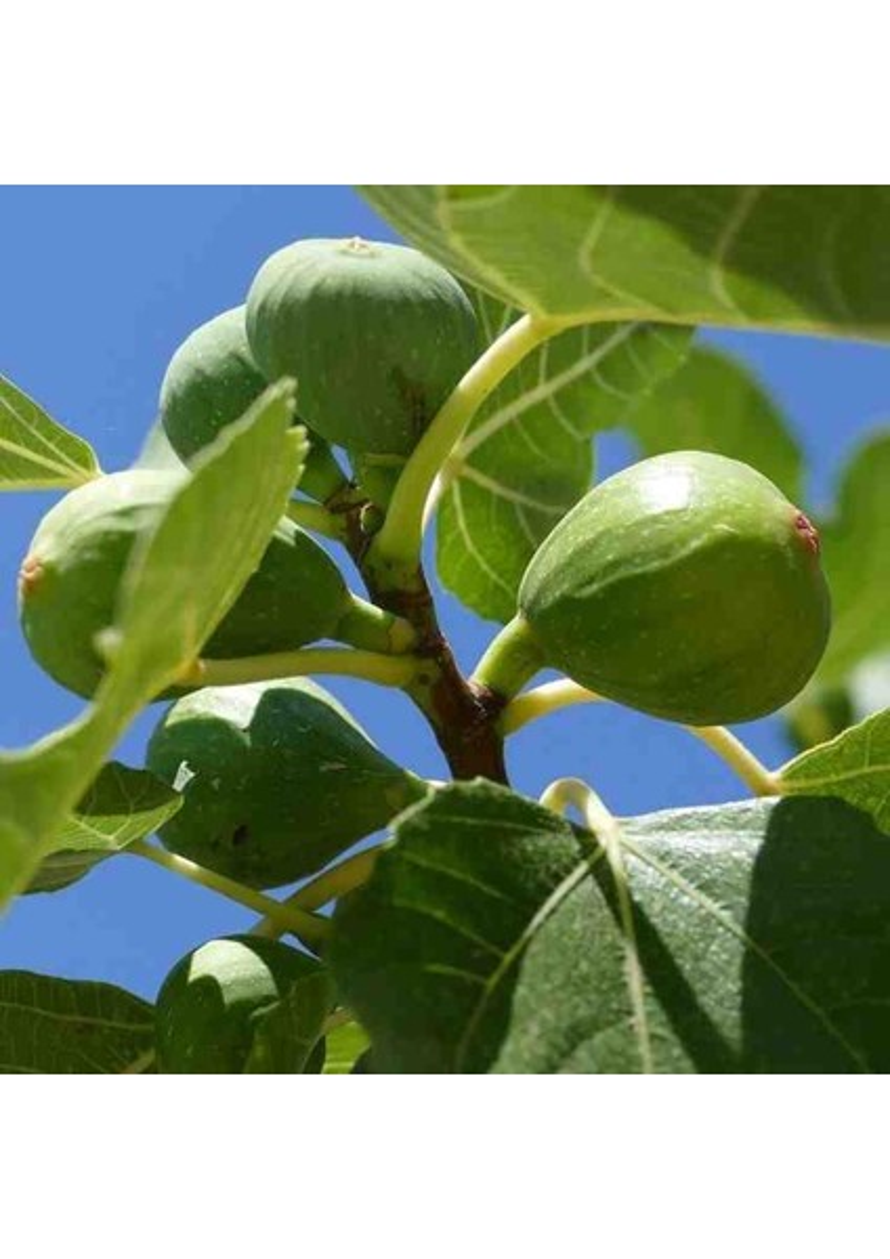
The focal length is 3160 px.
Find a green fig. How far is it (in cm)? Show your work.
Pixel: (99, 567)
Edges: (24, 571), (372, 613)
Size in the image = √((372 - 24)² + (613 - 571)²) = 351 px
True size ≈ 5.7 cm
Depth = focal length · true size / size in the image = 3160 · 5.7 / 351 = 51.3 cm
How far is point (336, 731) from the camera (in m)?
0.569
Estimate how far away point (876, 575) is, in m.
0.707
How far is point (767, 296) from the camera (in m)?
0.480
